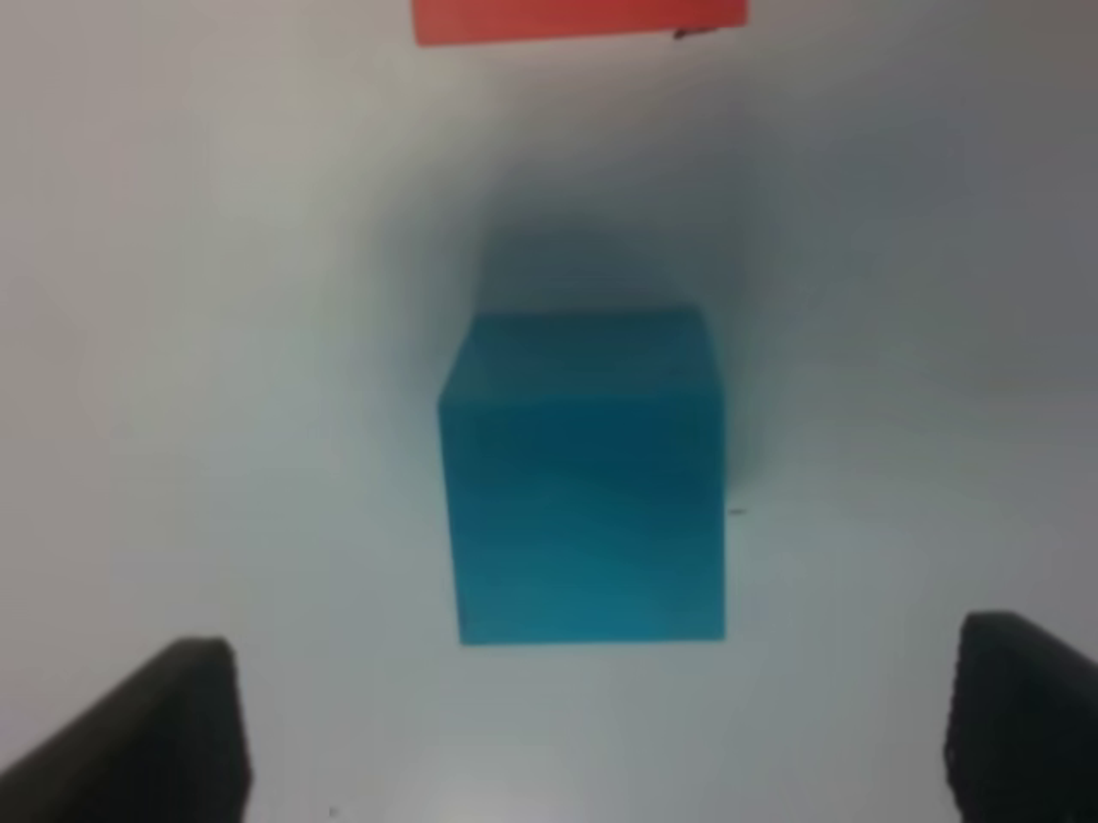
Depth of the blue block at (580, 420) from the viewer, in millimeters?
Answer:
144 mm
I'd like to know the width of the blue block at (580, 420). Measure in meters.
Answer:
0.039 m
